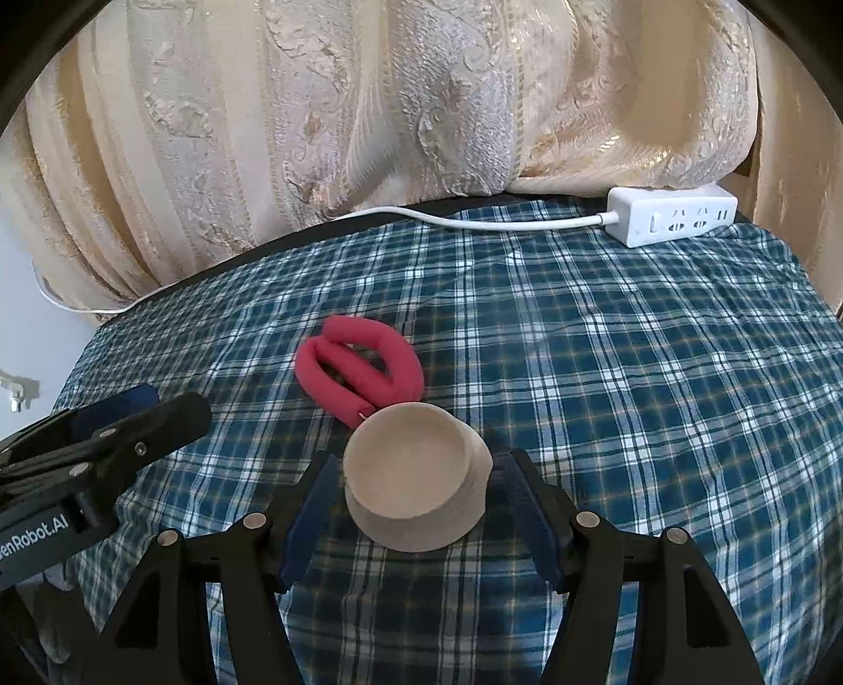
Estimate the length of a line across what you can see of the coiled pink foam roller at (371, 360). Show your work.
Physical size: about 5.4 cm
Edges: (323, 409), (399, 333)
Size in pixels = sqrt((399 - 323)^2 + (409 - 333)^2) = 107 px
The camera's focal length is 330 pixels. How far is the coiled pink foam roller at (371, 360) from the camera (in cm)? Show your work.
Depth = focal length * physical size / size in pixels = 330 * 5.4 / 107 = 16.7 cm
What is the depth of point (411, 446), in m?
0.122
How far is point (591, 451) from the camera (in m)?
0.125
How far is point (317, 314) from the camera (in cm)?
23.1
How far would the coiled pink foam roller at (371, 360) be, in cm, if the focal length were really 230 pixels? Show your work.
Depth = focal length * physical size / size in pixels = 230 * 5.4 / 107 = 11.6 cm
